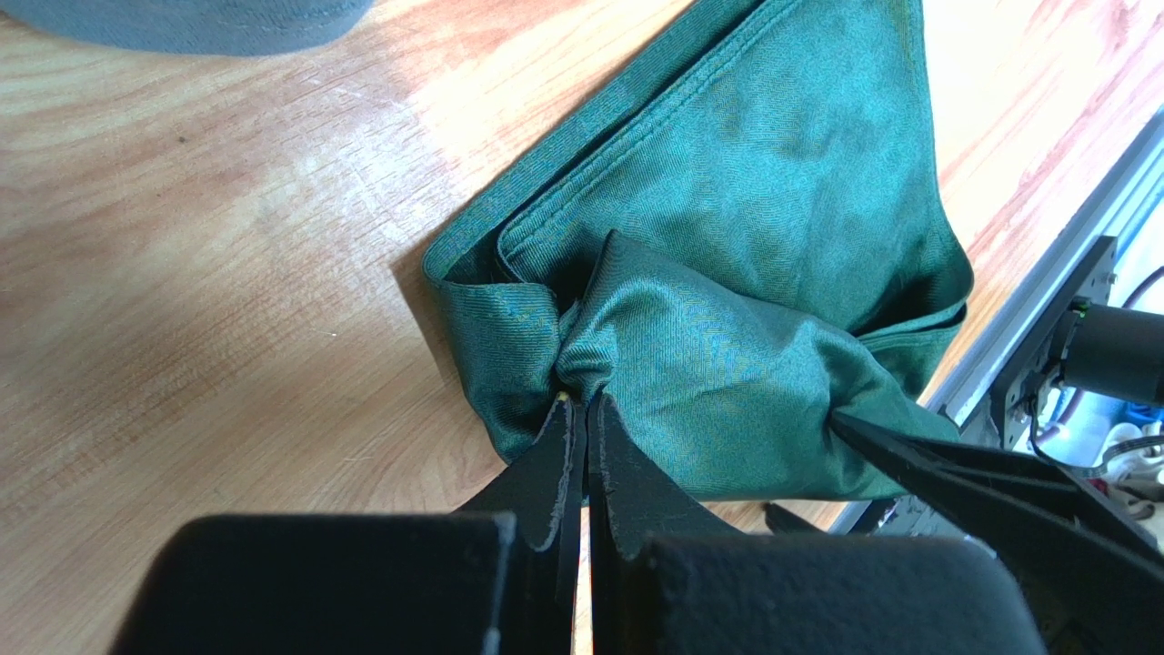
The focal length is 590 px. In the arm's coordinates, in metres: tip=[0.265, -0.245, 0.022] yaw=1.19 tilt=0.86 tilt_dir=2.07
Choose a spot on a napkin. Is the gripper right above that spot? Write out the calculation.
Napkin: pixel (766, 232)
Where the gripper would land: (552, 390)
Gap right in the picture ≈ 0.085 m
Gap up in the picture ≈ 0.040 m
Picture right, in the arm's axes = (cos(yaw), sin(yaw)) = (cos(1.19), sin(1.19)) = (0.372, 0.928)
Picture up, in the arm's axes = (-sin(yaw), cos(yaw)) = (-0.928, 0.372)
Move = gap right × picture right + gap up × picture up = 0.085 × (0.372, 0.928) + 0.040 × (-0.928, 0.372) = (-0.005, 0.094) m
Goal = tip + move = (0.265, -0.245) + (-0.005, 0.094) = (0.260, -0.151) m
Distance to move = √((-0.005)² + 0.094²) = 0.094 m
Lined up (within 0.02 m)? 0.094 ≥ 0.02, so no
